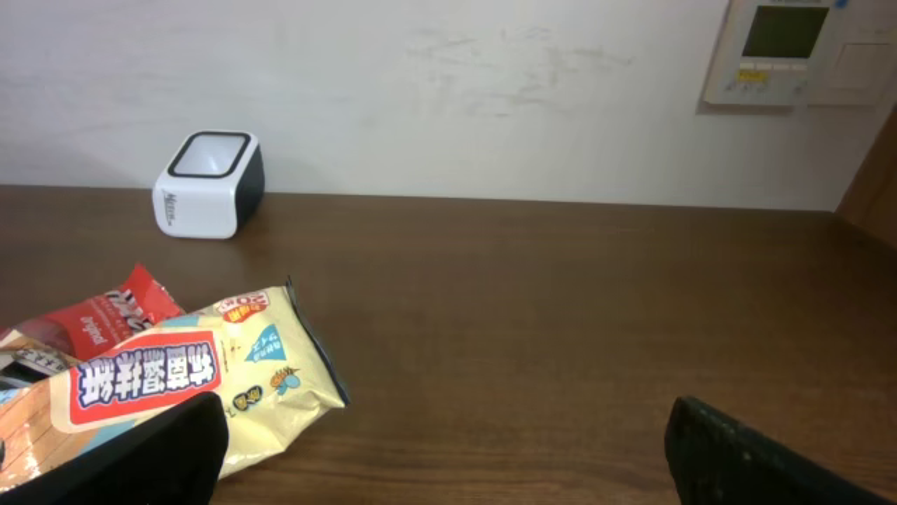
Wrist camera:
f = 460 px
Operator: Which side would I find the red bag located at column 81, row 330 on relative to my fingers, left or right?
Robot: left
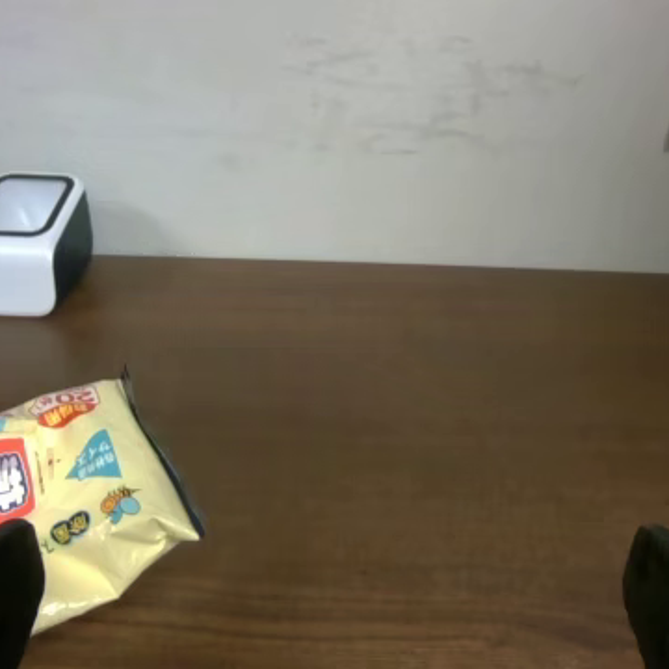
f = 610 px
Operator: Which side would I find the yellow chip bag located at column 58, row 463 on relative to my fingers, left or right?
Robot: left
